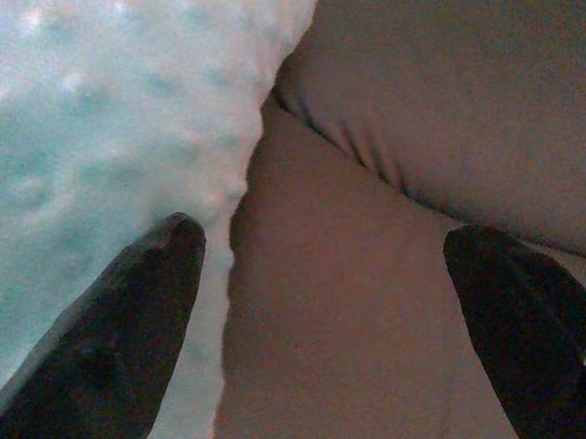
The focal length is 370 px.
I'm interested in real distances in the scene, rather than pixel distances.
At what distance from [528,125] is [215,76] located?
24.8 cm

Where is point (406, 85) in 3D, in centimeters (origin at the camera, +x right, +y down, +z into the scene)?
(7.8, -9.1, 25.3)

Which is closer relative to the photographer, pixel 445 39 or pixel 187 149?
pixel 187 149

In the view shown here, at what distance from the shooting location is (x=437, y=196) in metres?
0.247

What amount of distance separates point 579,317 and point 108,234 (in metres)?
0.099

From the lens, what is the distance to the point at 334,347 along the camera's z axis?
18.4 centimetres

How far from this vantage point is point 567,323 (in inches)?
2.38

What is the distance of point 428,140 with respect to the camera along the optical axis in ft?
0.802

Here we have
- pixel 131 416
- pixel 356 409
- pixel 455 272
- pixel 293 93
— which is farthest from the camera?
pixel 293 93

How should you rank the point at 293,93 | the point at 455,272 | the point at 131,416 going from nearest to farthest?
the point at 131,416
the point at 455,272
the point at 293,93

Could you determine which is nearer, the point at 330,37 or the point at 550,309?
the point at 550,309

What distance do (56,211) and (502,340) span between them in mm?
104

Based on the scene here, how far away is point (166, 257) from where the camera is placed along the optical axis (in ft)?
0.249

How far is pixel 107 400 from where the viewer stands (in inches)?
2.26

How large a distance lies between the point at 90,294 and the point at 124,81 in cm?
6.0

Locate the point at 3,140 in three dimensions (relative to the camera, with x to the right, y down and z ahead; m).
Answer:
(-0.068, -0.018, 0.086)

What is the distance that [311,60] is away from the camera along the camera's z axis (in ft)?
0.789

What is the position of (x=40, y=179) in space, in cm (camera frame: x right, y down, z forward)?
(-6.0, -0.9, 8.7)

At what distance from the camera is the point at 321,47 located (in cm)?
24.6

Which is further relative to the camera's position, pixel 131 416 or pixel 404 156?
pixel 404 156

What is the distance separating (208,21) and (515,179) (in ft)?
0.755

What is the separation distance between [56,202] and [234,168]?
5.6cm

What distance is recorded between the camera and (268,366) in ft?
0.569
